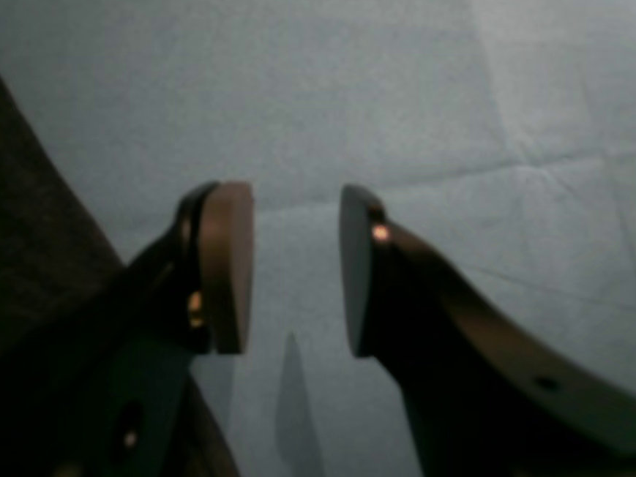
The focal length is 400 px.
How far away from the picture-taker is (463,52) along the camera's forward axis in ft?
0.80

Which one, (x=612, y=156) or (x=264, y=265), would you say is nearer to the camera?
(x=264, y=265)

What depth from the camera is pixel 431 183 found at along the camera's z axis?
223 millimetres

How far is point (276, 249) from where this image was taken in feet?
0.63

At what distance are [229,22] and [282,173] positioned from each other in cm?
8.1

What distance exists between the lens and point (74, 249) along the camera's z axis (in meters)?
0.16

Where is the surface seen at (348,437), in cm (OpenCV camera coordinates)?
(1.4, 9.4, 19.2)

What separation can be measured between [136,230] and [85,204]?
2.3 cm

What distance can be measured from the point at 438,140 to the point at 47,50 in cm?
19.7

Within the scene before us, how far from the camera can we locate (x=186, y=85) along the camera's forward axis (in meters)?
0.19

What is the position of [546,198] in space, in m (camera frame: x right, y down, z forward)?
(0.136, -0.024, 0.248)

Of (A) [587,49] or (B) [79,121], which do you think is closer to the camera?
(B) [79,121]

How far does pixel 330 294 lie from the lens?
0.20 metres

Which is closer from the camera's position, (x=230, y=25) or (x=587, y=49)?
(x=230, y=25)

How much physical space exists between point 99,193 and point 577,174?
271 millimetres

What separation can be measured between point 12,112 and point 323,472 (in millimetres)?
209

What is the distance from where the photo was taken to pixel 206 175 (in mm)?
184

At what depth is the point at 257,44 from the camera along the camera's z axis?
20.1 centimetres

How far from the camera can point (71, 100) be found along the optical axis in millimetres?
168

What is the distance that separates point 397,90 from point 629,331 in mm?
204

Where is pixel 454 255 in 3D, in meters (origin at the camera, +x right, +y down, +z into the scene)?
(0.073, 0.009, 0.222)
